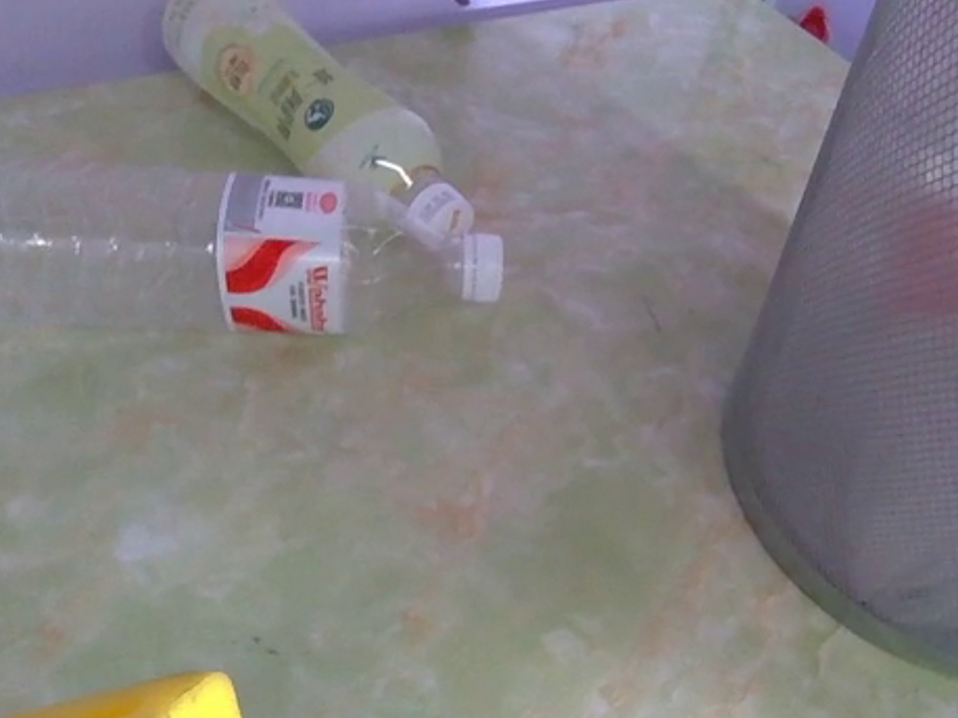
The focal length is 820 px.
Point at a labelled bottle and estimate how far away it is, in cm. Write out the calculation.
Pixel: (109, 247)
Opposite edges: (213, 328), (219, 174)
Apparent size = √((219 − 213)² + (328 − 174)²) = 154 px
Actual size ≈ 6.6 cm
Depth = focal length × actual size / apparent size = 820 × 6.6 / 154 = 35.1 cm
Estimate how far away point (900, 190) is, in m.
0.253
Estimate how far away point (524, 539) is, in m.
0.340
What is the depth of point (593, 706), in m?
0.301
